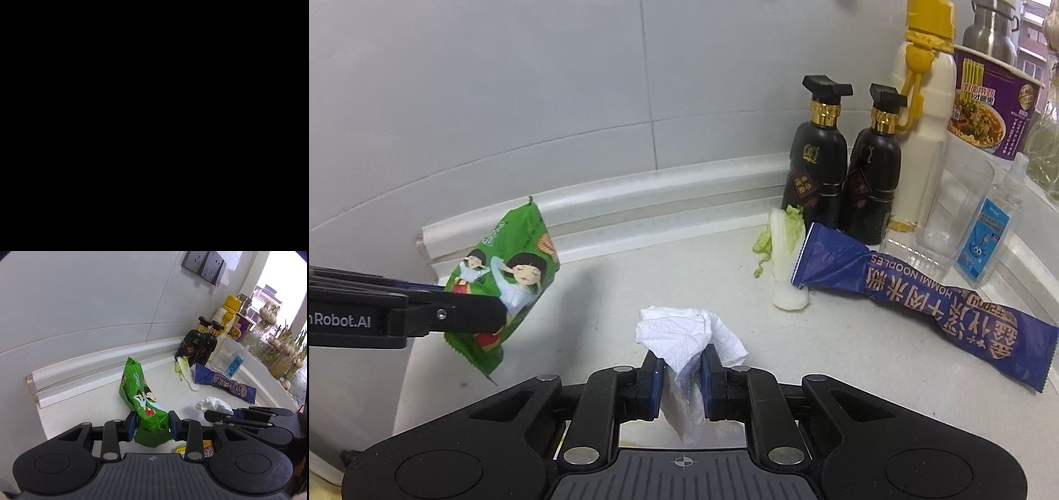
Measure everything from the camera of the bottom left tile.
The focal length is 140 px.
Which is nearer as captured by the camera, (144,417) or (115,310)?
(144,417)

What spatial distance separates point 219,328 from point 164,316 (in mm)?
178

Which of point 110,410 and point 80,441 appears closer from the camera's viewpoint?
point 80,441

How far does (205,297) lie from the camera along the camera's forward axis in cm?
33.6

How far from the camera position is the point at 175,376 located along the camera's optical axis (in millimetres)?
362

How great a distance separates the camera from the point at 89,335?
203 millimetres

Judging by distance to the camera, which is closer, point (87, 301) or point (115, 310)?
point (87, 301)

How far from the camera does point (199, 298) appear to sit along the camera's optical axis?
0.323m

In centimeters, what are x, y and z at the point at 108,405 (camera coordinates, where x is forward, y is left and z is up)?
(23.9, 8.1, -4.4)

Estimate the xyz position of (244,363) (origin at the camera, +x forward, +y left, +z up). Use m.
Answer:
(0.438, -0.330, 0.065)

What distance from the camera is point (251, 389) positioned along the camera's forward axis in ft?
1.305

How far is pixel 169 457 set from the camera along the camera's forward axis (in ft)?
0.188

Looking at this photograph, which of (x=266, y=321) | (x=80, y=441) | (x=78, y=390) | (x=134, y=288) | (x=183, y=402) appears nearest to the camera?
(x=80, y=441)

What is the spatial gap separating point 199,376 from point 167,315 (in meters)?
0.176

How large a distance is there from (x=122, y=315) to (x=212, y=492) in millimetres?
251

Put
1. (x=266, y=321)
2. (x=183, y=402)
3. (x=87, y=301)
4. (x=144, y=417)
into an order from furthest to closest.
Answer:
(x=266, y=321) > (x=183, y=402) > (x=87, y=301) > (x=144, y=417)

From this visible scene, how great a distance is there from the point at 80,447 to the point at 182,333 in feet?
1.309

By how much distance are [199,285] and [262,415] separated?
321mm

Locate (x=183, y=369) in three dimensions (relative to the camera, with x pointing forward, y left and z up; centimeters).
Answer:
(37.9, -8.0, 3.3)

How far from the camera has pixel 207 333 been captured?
38.8 cm

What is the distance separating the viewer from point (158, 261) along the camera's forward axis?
0.576 feet

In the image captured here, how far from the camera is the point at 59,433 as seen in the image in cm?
17.1

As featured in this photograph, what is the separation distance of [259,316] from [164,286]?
411 millimetres
